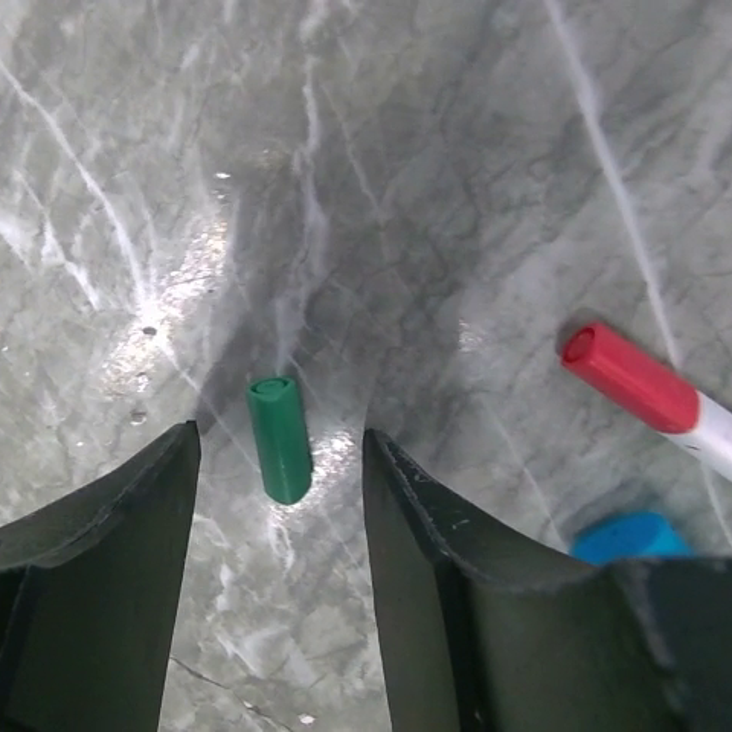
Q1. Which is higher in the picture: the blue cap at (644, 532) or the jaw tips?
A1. the jaw tips

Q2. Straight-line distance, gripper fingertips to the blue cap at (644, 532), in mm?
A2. around 91 mm

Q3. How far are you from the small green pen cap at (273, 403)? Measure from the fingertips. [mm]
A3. around 12 mm

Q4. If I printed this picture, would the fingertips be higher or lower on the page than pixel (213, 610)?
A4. higher

